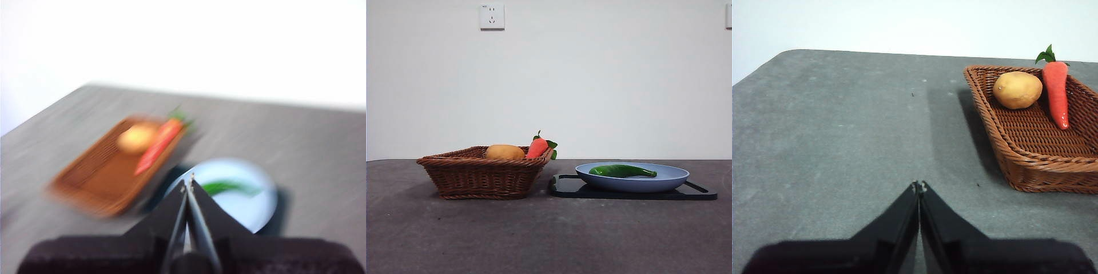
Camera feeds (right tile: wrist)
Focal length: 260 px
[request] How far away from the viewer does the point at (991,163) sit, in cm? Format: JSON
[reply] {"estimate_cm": 33.5}
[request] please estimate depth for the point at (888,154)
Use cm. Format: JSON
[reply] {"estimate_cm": 33.7}
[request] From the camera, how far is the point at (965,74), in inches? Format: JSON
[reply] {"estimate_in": 17.4}
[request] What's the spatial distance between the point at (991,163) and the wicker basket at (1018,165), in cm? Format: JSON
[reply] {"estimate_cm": 8.7}
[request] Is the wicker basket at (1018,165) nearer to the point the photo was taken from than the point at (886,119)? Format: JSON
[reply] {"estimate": true}
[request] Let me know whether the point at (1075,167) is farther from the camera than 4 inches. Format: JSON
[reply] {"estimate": true}
